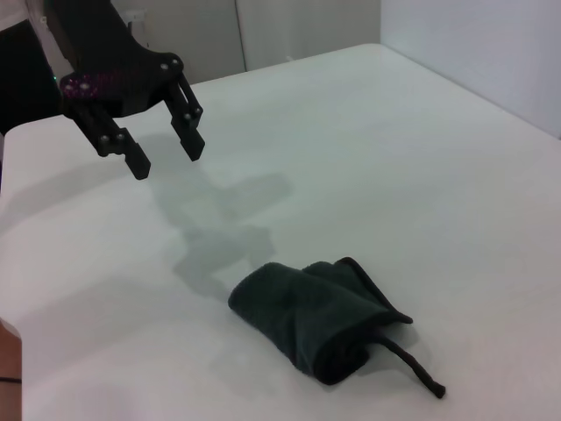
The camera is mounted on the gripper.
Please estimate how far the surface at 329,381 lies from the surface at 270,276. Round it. 10 cm
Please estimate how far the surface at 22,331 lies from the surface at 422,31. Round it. 62 cm
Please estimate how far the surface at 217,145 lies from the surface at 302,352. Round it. 35 cm
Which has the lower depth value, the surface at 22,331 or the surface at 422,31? the surface at 22,331
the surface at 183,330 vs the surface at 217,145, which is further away the surface at 217,145
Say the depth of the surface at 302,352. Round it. 37 cm
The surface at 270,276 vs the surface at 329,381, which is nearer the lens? the surface at 329,381
